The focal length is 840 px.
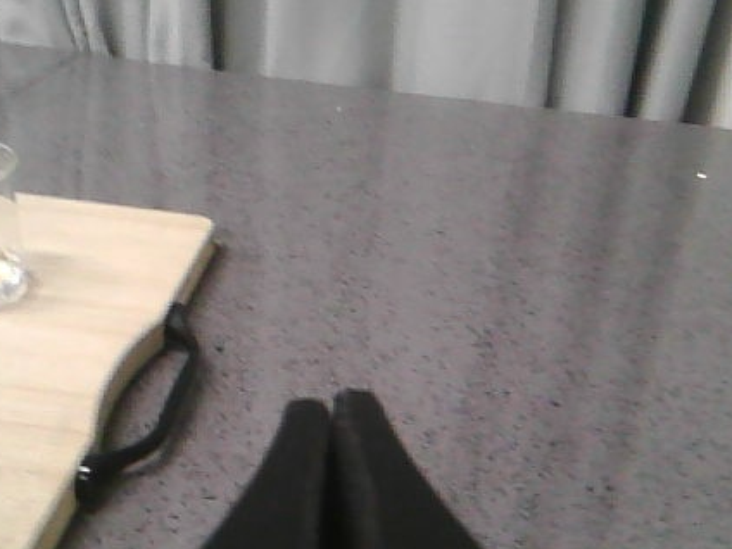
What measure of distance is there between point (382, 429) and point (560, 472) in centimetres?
24.0

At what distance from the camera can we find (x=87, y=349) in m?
0.34

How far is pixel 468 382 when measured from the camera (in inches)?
14.59

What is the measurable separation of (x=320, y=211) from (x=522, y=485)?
239mm

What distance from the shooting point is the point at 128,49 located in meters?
0.76

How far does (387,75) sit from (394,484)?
696mm

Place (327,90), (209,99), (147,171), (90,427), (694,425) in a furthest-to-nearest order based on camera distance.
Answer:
1. (327,90)
2. (209,99)
3. (147,171)
4. (694,425)
5. (90,427)

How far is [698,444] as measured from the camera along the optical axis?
349 millimetres

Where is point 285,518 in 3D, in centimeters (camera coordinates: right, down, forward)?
(-0.8, 2.4, 8.4)

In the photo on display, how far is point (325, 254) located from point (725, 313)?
0.21 metres

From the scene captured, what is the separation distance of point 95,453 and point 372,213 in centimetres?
26.1

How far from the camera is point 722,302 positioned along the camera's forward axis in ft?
1.49

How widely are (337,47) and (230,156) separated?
0.692ft

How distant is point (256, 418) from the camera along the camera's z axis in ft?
1.10

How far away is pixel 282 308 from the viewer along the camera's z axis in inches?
16.06

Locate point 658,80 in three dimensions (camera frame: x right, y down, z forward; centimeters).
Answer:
(24.9, -16.6, 72.4)

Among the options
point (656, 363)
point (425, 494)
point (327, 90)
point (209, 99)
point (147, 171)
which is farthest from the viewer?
point (327, 90)

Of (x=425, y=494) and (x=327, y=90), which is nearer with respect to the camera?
(x=425, y=494)

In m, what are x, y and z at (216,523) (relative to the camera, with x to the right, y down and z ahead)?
(-0.050, 0.083, 0.287)

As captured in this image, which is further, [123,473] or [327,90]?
[327,90]

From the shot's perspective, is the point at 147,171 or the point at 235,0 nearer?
the point at 147,171

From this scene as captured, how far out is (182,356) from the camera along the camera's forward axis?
1.194ft

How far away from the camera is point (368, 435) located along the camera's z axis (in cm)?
10.1
